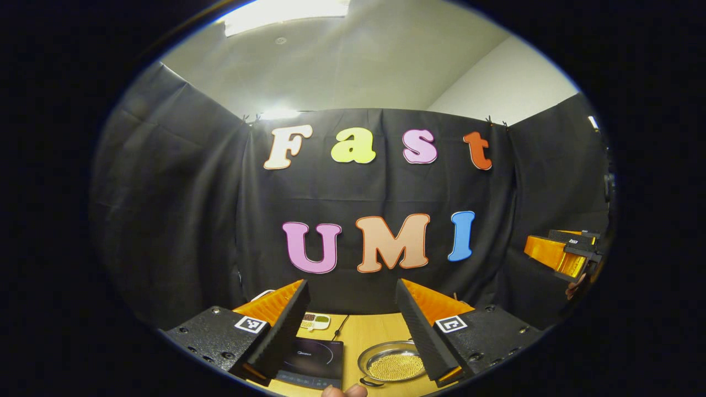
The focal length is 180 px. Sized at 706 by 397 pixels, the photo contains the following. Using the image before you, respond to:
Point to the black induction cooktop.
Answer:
(311, 358)

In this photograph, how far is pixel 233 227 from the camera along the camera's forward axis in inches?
32.30

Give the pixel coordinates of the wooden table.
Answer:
(364, 336)

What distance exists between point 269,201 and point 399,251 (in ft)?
2.31

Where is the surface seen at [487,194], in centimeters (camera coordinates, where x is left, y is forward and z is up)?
(-73.0, 75.5, 4.5)

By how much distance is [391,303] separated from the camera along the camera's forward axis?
2.505 ft

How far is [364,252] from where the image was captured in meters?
0.78

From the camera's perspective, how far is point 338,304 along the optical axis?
77.4 cm

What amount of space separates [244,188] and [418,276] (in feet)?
3.54

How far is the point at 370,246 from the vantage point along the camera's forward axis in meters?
0.77

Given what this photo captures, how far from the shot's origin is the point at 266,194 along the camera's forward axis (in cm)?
84.4

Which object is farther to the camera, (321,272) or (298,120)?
(298,120)

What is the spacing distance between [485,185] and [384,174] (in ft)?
1.90

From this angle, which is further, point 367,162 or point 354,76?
point 354,76

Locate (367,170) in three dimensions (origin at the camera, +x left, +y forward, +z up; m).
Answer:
(-0.063, 0.810, 0.168)

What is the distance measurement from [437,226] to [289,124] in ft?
3.37

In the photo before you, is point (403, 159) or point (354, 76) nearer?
point (403, 159)

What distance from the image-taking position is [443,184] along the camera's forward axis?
0.77 m

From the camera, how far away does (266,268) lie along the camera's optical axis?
31.76 inches
